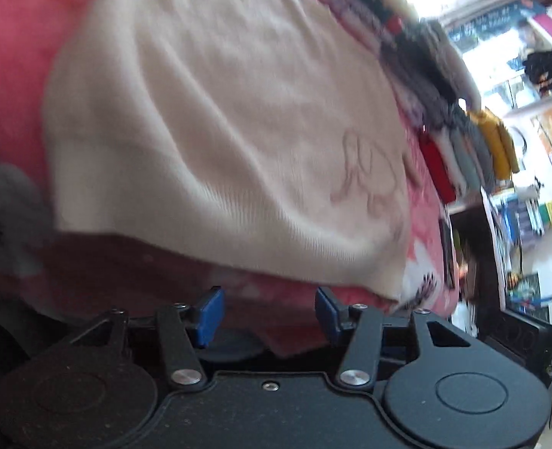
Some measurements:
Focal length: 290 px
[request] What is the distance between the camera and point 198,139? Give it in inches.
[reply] Roughly 6.4 inches from the viewpoint.
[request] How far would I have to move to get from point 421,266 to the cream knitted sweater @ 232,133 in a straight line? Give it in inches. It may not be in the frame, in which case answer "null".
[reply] Close to 14.3 inches.
